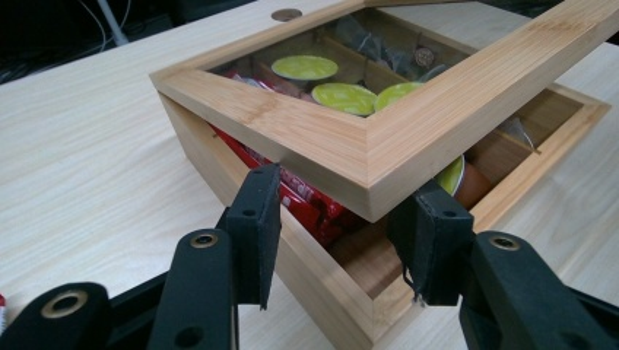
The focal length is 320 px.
Q1. Roughly how far is the lid at column 321, row 139 from the point at column 259, row 222 in the actual scene? Tell me briefly.
A1. Best guess: 0.034 m.

Q2. Estimate how far from the lens the lid at column 321, row 139 is. Tell me briefly.
A2. About 0.095 m.

Q3. Which is closer to where the photo was taken from, the point at column 584, row 234 or the point at column 589, row 63? Tell me briefly.
A3. That's the point at column 584, row 234.

Q4. does the camera sit more than 0.3 m from the point at column 316, row 330
(yes/no)
A4. no

Q5. Tell me the distance from the camera to the point at column 19, row 196. Tell me briefly.
A5. 0.275 m or so.

Q6. How far from the camera would you say the point at column 154, row 273 is? Tell me briefly.
A6. Roughly 0.223 m.

